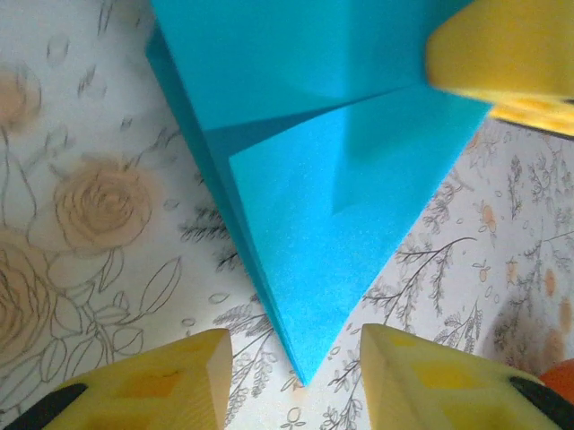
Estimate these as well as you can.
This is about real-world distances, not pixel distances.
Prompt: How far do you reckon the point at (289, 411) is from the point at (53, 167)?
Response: 120 millimeters

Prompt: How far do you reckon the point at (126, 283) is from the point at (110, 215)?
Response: 22 millimeters

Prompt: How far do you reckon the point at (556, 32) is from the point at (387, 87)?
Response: 41 millimeters

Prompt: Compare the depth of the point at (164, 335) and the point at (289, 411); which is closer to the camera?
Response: the point at (164, 335)

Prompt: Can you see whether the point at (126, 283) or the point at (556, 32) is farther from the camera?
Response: the point at (126, 283)

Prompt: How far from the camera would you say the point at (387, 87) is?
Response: 104 millimeters

